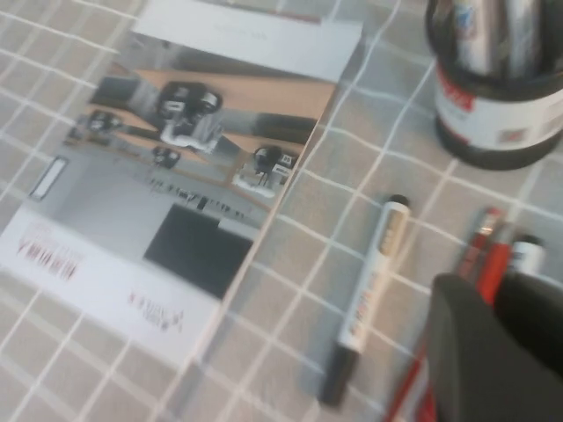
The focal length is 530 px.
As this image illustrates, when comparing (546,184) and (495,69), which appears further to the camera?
(546,184)

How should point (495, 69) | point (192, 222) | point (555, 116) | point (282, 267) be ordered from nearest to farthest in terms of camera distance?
point (495, 69) → point (555, 116) → point (282, 267) → point (192, 222)

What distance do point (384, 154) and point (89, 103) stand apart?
276mm

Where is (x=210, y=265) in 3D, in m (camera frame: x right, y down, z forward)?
(-0.046, 0.035, 0.386)

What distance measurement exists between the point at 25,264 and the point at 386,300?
0.291m

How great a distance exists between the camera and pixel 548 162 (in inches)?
13.50

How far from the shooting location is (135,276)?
1.316 ft

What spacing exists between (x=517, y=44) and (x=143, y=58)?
0.328m

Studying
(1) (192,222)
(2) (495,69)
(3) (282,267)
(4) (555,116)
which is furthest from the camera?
(1) (192,222)

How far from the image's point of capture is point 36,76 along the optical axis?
0.525 metres

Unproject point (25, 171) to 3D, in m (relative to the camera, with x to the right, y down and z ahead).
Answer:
(-0.223, -0.040, 0.479)

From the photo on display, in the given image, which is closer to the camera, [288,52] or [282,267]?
[282,267]

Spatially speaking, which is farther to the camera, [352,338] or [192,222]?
[192,222]

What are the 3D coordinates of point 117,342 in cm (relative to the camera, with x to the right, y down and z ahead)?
(-11.3, 9.1, 38.6)

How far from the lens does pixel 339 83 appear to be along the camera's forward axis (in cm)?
40.8

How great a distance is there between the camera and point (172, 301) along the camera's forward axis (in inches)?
15.12

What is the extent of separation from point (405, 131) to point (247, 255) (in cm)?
14.3

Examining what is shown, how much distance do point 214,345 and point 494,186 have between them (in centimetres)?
21.4

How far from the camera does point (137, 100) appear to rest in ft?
1.534

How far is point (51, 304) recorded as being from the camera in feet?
1.361

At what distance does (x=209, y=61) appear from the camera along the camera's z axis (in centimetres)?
45.7

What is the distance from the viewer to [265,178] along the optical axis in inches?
15.65

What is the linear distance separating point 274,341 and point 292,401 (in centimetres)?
3.9
